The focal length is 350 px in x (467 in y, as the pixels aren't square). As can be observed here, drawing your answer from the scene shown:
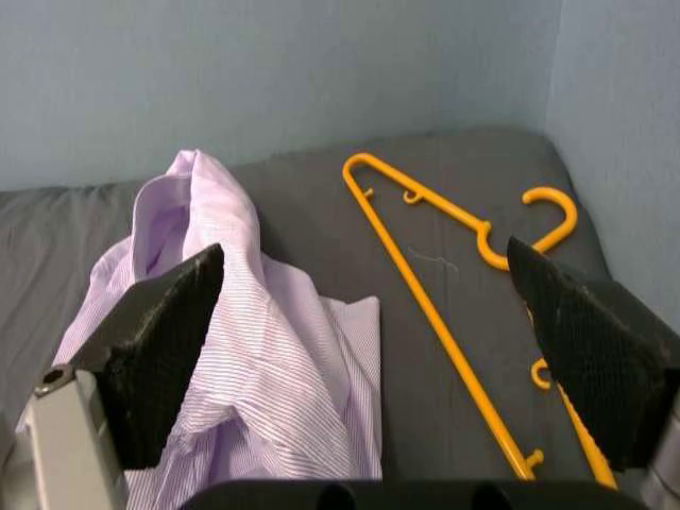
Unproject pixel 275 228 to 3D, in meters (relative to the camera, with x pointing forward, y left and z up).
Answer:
(0.500, 0.087, 0.031)

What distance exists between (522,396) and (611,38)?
0.282 metres

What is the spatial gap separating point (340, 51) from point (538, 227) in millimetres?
334

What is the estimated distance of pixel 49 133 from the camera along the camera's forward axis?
0.697 meters

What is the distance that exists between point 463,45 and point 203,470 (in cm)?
50.5

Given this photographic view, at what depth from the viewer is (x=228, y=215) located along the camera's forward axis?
339 millimetres

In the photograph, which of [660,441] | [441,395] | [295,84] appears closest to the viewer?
[660,441]

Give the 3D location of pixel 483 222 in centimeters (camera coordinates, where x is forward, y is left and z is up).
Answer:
(39.8, -17.2, 3.0)

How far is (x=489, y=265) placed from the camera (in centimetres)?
37.3

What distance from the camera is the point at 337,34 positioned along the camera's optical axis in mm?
511

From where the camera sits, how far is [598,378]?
0.081 meters

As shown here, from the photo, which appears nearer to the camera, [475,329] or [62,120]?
[475,329]

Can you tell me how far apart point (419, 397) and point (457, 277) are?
0.115m

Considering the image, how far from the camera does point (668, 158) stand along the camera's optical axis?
0.882 ft

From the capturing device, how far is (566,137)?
1.450 feet

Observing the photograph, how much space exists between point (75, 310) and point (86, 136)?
335 mm

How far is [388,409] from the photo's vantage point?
31.1 centimetres

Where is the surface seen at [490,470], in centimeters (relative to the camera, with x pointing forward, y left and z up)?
(26.4, -12.0, -12.3)

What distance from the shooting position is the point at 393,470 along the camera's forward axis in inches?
11.11

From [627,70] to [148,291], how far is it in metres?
0.417

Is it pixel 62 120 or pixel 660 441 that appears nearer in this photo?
pixel 660 441

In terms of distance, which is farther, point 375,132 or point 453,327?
point 375,132

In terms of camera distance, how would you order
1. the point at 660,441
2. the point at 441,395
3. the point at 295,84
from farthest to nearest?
the point at 295,84 > the point at 441,395 > the point at 660,441
